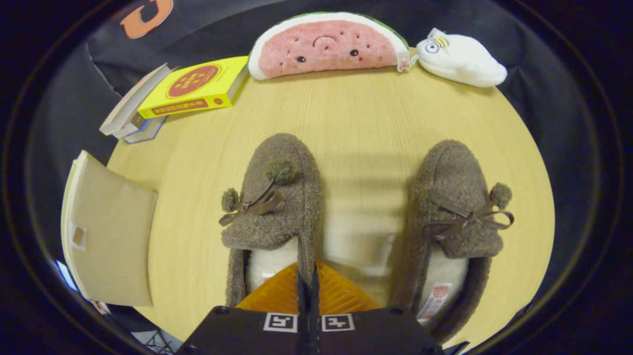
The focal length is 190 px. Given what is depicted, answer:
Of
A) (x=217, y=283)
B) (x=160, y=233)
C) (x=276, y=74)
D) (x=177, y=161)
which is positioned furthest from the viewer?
(x=276, y=74)

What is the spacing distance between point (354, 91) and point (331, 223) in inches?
9.62

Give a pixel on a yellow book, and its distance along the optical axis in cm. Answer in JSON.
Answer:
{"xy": [196, 85], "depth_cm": 29.5}

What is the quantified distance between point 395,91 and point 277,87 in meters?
0.216

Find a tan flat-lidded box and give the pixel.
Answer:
[107,236]

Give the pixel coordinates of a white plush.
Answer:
(461,60)

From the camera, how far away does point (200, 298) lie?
0.504ft

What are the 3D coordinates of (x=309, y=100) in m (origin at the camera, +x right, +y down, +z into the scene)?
(-0.012, -0.146, 0.290)

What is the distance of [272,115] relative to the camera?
28.4 centimetres

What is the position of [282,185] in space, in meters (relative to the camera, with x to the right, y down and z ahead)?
(-0.028, 0.007, 0.154)

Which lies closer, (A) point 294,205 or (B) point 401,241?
(A) point 294,205

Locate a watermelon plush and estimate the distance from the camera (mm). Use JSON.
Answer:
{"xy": [324, 43], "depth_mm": 239}

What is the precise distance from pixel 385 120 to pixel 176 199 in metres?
0.333

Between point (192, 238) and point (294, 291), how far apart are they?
0.585 ft

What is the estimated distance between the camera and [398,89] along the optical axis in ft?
0.906

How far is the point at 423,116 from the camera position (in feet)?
0.791

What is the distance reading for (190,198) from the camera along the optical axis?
8.91 inches

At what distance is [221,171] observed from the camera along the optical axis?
0.243 metres

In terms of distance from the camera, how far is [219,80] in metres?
0.298

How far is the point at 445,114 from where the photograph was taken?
9.32 inches

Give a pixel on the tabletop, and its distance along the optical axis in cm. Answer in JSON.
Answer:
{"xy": [357, 123], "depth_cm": 25.1}

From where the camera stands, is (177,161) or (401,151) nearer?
(401,151)
